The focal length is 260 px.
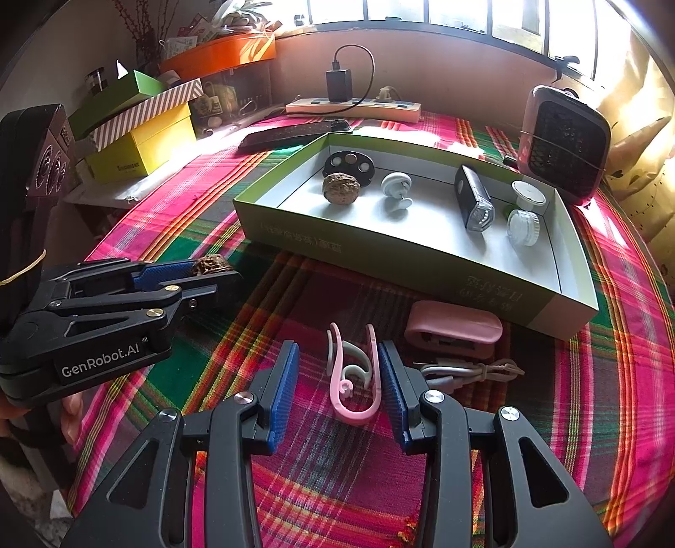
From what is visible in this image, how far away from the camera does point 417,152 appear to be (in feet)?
0.709

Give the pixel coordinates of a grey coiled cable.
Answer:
(468,374)

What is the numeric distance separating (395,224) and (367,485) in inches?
6.65

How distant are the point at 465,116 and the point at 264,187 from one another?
0.516 metres

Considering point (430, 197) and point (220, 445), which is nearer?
point (220, 445)

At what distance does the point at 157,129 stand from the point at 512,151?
0.604 m

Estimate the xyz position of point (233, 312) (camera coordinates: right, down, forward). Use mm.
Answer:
(-62, 18, 150)

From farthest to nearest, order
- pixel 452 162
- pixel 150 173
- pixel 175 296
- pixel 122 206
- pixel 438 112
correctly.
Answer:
pixel 438 112 > pixel 150 173 > pixel 122 206 > pixel 452 162 > pixel 175 296

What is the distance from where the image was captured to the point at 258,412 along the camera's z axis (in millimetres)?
73

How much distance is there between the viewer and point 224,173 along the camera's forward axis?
28.2cm

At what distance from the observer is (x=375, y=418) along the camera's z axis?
107mm

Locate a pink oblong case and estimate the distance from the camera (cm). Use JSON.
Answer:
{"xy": [453, 330], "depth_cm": 10.9}

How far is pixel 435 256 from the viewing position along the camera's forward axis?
0.123m

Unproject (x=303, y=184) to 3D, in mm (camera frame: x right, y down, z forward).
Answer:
(-30, -94, 233)

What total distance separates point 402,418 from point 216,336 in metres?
0.115

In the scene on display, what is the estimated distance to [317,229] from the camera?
0.146 m

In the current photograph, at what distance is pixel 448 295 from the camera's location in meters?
0.138

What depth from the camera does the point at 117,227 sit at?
0.791ft

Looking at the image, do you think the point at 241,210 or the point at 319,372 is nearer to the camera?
the point at 319,372
